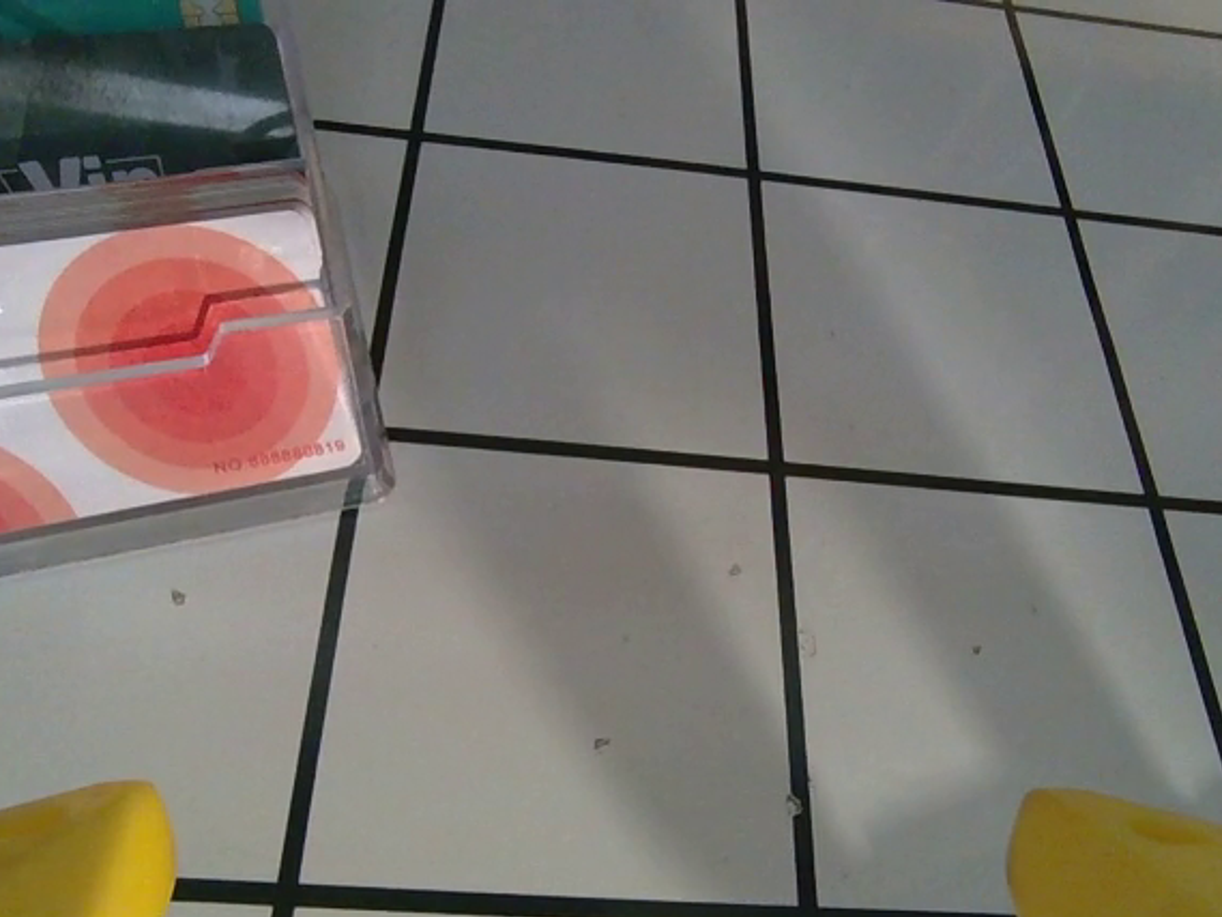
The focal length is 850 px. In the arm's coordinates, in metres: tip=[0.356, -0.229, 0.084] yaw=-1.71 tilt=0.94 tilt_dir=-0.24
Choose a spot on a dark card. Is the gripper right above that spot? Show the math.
Dark card: at (91, 108)
Where the gripper would land: (529, 880)
Offset right in the image ≈ -0.095 m
Offset up in the image ≈ 0.134 m
Image right, in the arm's axes = (cos(yaw), sin(yaw)) = (cos(-1.71), sin(-1.71)) = (-0.139, -0.990)
Image up, in the arm's axes = (-sin(yaw), cos(yaw)) = (0.990, -0.139)
Move = offset right · image right + offset up · image up = -0.095 · (-0.139, -0.990) + 0.134 · (0.990, -0.139) = (0.146, 0.075) m
New position = tip + move = (0.356, -0.229) + (0.146, 0.075) = (0.502, -0.154) m
Distance to move = √(0.146² + 0.075²) = 0.164 m
Lined up (within 0.02 m)? 0.164 ≥ 0.02, so no
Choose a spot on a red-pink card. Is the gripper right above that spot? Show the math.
Red-pink card: at (132, 368)
Where the gripper would land: (529, 880)
Offset right in the image ≈ -0.079 m
Offset up in the image ≈ 0.083 m
Image right, in the arm's axes = (cos(yaw), sin(yaw)) = (cos(-1.71), sin(-1.71)) = (-0.139, -0.990)
Image up, in the arm's axes = (-sin(yaw), cos(yaw)) = (0.990, -0.139)
Move = offset right · image right + offset up · image up = -0.079 · (-0.139, -0.990) + 0.083 · (0.990, -0.139) = (0.093, 0.067) m
New position = tip + move = (0.356, -0.229) + (0.093, 0.067) = (0.449, -0.162) m
Distance to move = √(0.093² + 0.067²) = 0.115 m
Lined up (within 0.02 m)? 0.115 ≥ 0.02, so no
